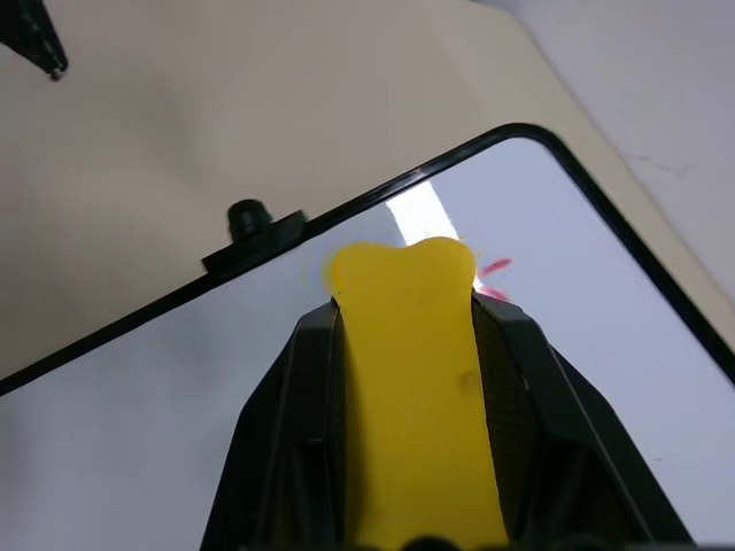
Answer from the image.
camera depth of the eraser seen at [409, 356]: 9 centimetres
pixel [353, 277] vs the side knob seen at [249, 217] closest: pixel [353, 277]
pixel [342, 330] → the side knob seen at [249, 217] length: 6 centimetres
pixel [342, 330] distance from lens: 9 centimetres
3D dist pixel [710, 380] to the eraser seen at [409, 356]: 7 centimetres
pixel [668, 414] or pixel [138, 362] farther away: pixel [138, 362]
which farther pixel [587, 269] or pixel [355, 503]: pixel [587, 269]
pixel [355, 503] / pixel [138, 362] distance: 8 centimetres
